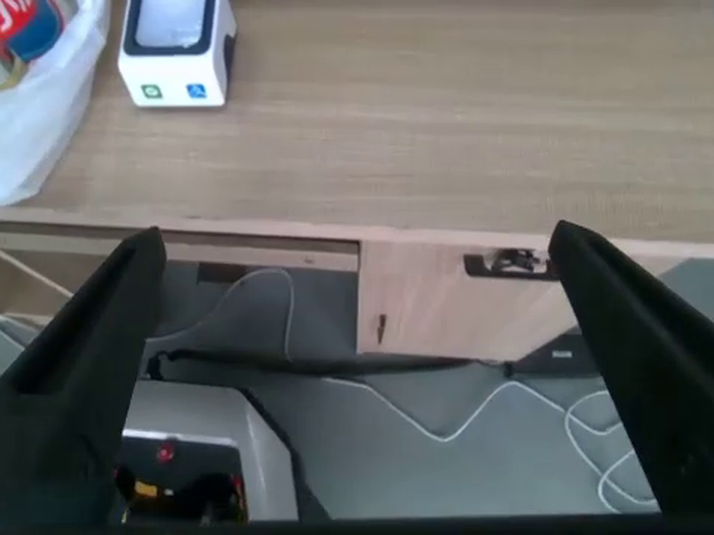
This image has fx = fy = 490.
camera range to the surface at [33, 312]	40.2 inches
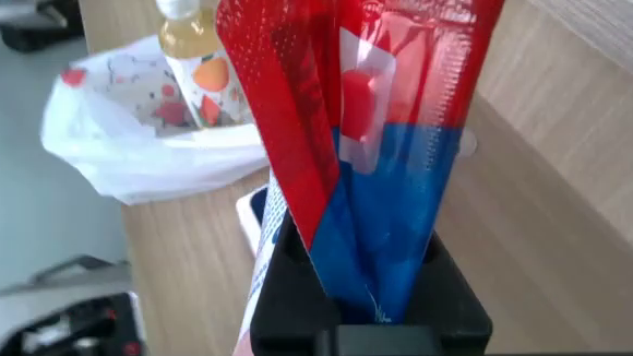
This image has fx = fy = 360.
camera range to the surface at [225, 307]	13.1 inches
